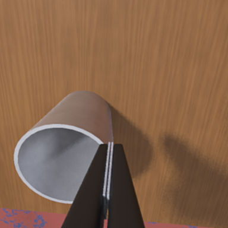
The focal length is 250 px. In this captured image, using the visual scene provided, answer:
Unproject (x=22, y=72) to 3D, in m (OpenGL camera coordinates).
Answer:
(-0.093, 0.043, -0.266)

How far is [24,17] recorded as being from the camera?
239mm

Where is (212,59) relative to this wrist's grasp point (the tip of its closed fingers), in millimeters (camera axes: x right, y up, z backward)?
(97, 77, -80)

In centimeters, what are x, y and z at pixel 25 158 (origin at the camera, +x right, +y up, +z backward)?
(-7.5, -3.8, -21.8)

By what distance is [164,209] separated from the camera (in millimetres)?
346

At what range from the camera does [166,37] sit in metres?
0.236

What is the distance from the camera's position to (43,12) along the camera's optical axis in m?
0.235

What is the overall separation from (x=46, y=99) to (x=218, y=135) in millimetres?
194

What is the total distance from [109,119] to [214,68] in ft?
0.373

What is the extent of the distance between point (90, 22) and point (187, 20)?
88mm

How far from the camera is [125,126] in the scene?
28.7 centimetres

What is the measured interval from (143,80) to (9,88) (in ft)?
0.468

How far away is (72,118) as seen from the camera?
19.9cm

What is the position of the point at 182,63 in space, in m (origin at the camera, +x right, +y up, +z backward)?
(0.067, 0.049, -0.246)

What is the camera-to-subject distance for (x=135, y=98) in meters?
0.269

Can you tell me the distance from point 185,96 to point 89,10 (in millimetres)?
127

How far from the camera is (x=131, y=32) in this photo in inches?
9.32

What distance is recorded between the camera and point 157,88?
26.1 cm

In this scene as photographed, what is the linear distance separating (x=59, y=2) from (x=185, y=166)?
8.85 inches
